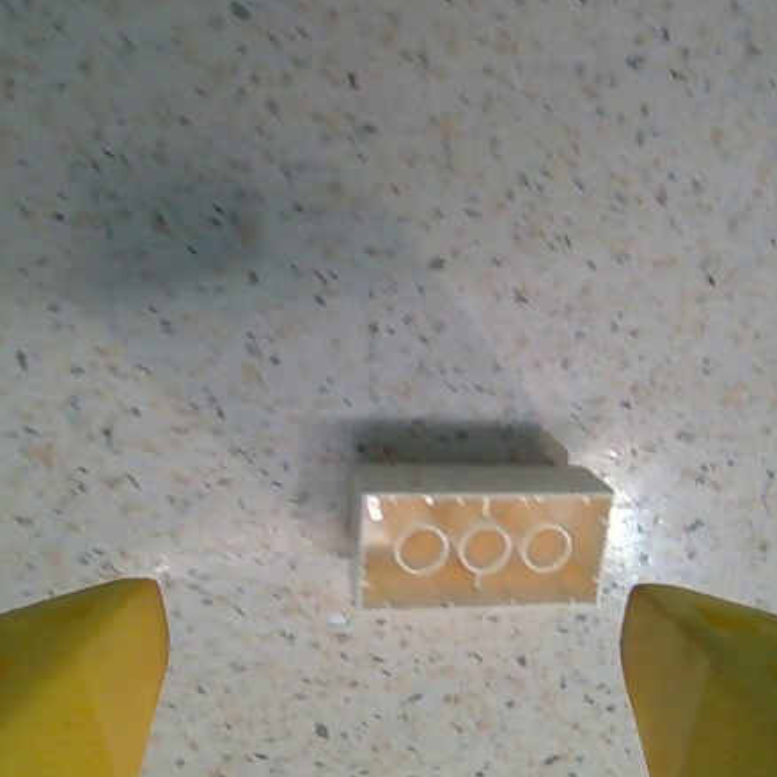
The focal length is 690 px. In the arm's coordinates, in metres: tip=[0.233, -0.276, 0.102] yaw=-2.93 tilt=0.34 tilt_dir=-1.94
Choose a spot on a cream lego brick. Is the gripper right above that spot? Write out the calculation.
Cream lego brick: pixel (451, 534)
Spot straight below the gripper: (329, 431)
Gap right in the picture: about 0.026 m
Gap up in the picture: about -0.020 m
Picture right, in the arm's axes = (cos(yaw), sin(yaw)) = (cos(-2.93), sin(-2.93)) = (-0.978, -0.210)
Picture up, in the arm's axes = (-sin(yaw), cos(yaw)) = (0.210, -0.978)
Move = gap right * picture right + gap up * picture up = 0.026 * (-0.978, -0.210) + (-0.020) * (0.210, -0.978) = (-0.030, 0.014) m
New position = tip + move = (0.233, -0.276) + (-0.030, 0.014) = (0.203, -0.262) m
Distance to move = sqrt((-0.030)^2 + 0.014^2) = 0.033 m
Lined up (within 0.02 m)? 0.033 >= 0.02, so no
